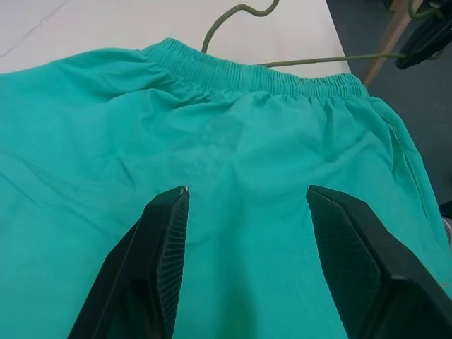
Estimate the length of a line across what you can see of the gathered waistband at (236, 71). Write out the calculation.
Real span: about 19.4 cm
Edge pixels: (147, 54), (355, 95)
Apparent span = sqrt((355 - 147)^2 + (95 - 54)^2) = 212 px
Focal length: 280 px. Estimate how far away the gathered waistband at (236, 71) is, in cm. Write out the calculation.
Depth = focal length * real span / apparent span = 280 * 19.4 / 212 = 25.6 cm
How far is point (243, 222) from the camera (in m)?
0.169
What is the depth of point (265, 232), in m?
0.169
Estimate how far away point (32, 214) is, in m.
0.164
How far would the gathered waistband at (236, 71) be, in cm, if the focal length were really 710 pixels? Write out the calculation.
Depth = focal length * real span / apparent span = 710 * 19.4 / 212 = 65.0 cm
